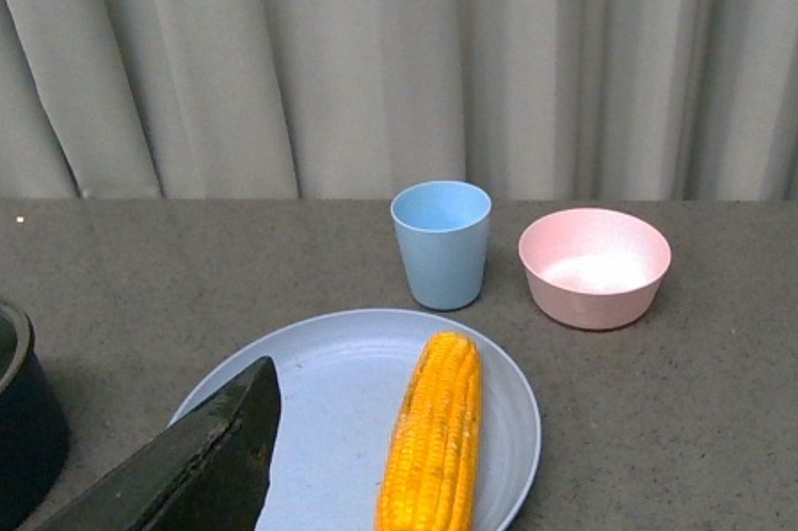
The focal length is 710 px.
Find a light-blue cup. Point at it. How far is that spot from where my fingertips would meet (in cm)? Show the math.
Where the fingertips would meet: pixel (554, 375), depth ≈ 10.0 cm
Light-blue cup: pixel (439, 269), depth ≈ 53.8 cm
Forward = object depth − fingertip depth = 53.8 − 10.0 = 43.8 cm
Right of the fingertips ≈ -5.2 cm
Down from the fingertips ≈ 1.7 cm
Total distance = √(forward² + right² + down²) = √(43.8² + (-5.2)² + 1.7²) = 44.1 cm
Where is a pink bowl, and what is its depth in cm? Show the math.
Position in the image: (598, 261)
Edges: (526, 269), (667, 269)
Apparent size = 667 − 526 = 141 px
True size ≈ 11.3 cm
Depth = focal length × true size / apparent size = 710 × 11.3 / 141 = 56.9 cm
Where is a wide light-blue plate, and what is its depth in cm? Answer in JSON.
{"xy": [345, 363], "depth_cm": 50.3}
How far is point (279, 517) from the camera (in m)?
0.398
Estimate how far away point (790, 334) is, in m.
0.537
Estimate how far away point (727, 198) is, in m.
0.737
